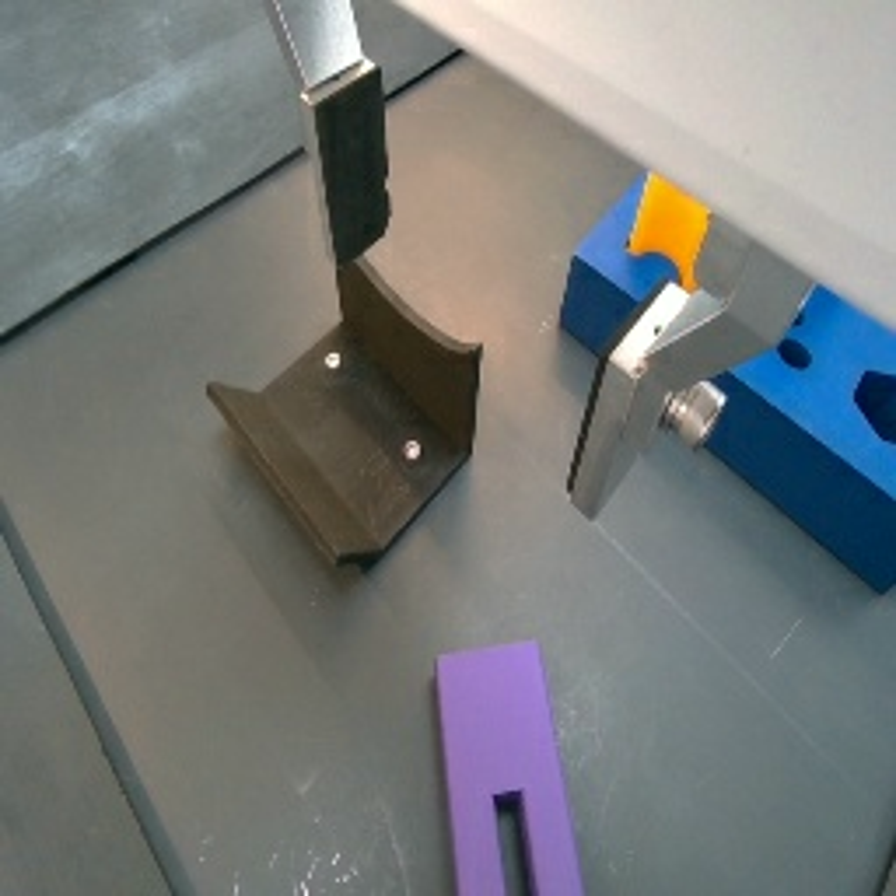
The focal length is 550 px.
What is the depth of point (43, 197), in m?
0.383
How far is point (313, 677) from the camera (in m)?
0.281
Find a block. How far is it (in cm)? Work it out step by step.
Pixel: (498, 743)
Endpoints: (449, 785), (556, 767)
Apparent size = sqrt((556 - 449)**2 + (785 - 767)**2) = 109 px
Real size ~ 4.9 cm
Distance from the camera = focal length * real size / apparent size = 550 * 4.9 / 109 = 24.7 cm
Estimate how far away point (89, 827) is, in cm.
23.0
